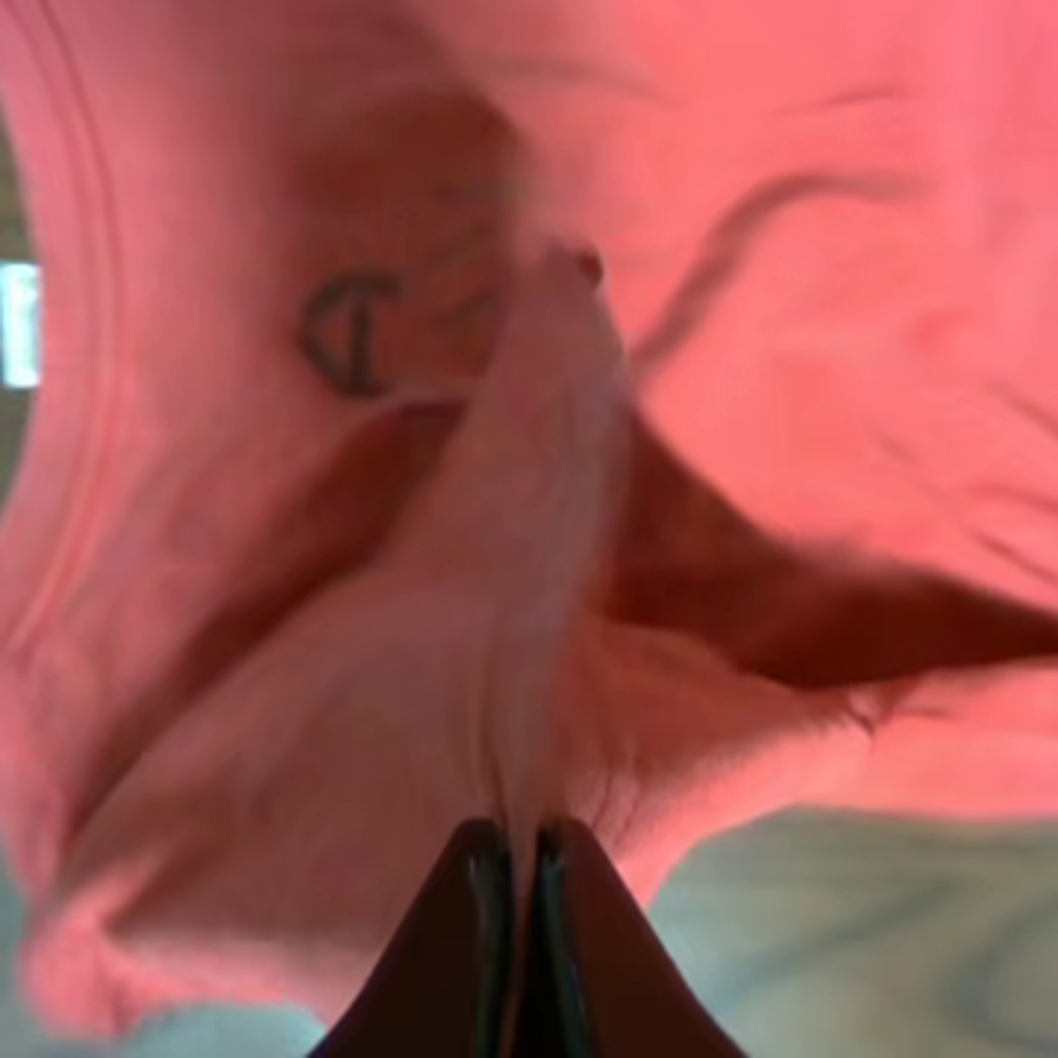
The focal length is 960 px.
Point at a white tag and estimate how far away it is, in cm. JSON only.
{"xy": [19, 274], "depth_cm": 25.6}
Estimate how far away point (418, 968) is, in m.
0.065
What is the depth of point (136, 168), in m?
0.259
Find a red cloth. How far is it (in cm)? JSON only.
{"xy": [950, 530], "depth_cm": 30.9}
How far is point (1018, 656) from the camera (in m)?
0.314
